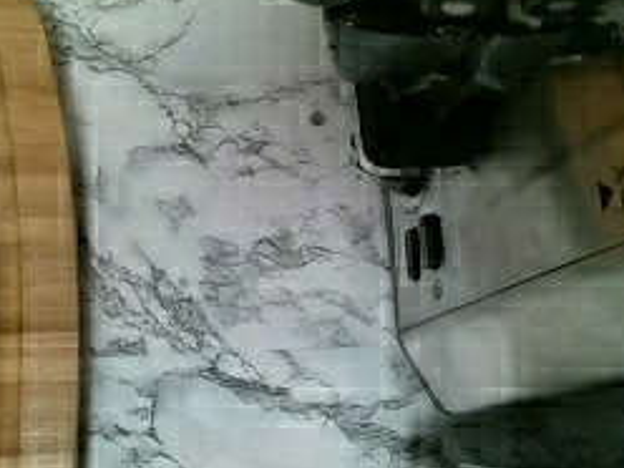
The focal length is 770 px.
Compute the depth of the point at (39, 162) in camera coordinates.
24.9 centimetres
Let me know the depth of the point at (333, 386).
26.9 centimetres
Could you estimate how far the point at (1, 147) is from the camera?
24.8 centimetres
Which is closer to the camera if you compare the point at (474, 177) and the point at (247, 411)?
the point at (474, 177)
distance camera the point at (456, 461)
27.1 centimetres
